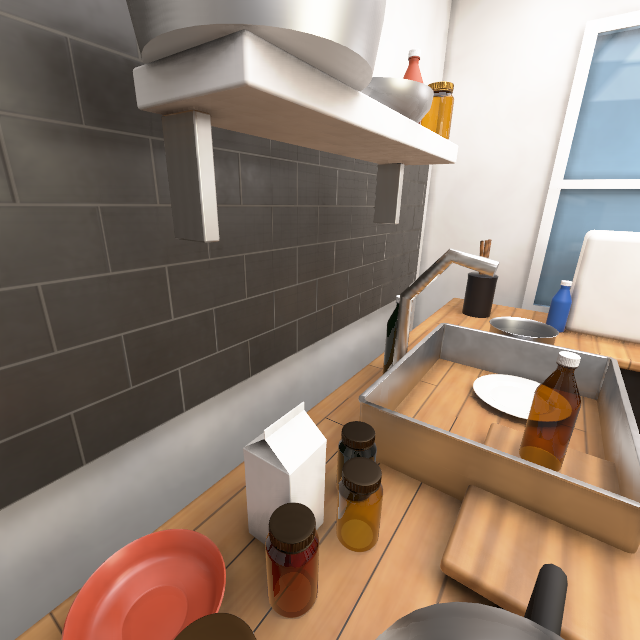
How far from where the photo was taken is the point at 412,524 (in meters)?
0.58

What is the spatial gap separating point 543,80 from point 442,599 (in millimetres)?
2146

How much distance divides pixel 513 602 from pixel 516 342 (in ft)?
2.52

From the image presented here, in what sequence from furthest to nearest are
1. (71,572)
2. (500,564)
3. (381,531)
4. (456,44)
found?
1. (456,44)
2. (71,572)
3. (381,531)
4. (500,564)

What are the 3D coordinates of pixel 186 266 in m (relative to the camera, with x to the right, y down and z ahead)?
(-0.295, -0.118, 0.754)

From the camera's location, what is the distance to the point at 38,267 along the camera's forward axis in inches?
21.19

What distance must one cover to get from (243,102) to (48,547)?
35.64 inches

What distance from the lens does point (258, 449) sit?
1.603ft

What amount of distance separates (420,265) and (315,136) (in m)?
1.72

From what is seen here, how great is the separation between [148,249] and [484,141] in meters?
1.89

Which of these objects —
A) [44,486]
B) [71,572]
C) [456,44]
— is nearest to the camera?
[44,486]

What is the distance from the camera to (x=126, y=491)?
0.81 m

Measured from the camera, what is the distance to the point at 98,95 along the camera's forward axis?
21.90 inches

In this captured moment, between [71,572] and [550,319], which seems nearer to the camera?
[71,572]

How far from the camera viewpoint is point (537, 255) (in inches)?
71.16

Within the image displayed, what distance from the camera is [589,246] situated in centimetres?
136.4

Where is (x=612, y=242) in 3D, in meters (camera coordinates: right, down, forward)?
(1.132, -0.300, 1.318)

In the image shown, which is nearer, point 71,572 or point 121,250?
point 121,250

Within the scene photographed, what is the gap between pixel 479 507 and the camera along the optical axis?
0.56 meters

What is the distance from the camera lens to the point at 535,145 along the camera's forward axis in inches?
68.08

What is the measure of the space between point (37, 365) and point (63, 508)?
34.7 centimetres

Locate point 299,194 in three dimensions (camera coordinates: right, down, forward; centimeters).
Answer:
(-6.1, -37.4, 101.5)

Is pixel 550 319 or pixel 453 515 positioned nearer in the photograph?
pixel 453 515
